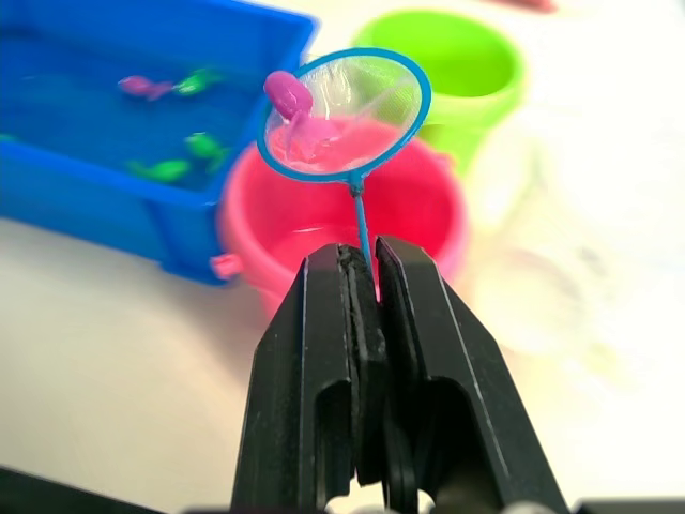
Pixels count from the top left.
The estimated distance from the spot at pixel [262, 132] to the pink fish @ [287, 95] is 4.0 centimetres.
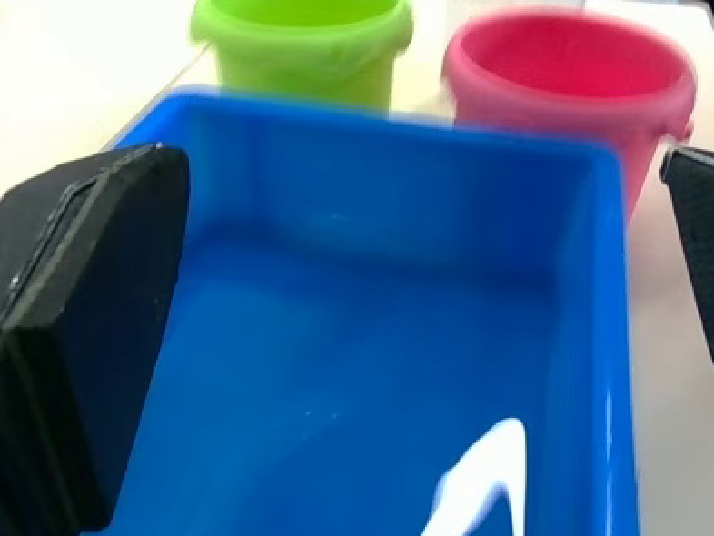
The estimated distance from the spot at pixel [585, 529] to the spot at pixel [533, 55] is 27.1 centimetres.
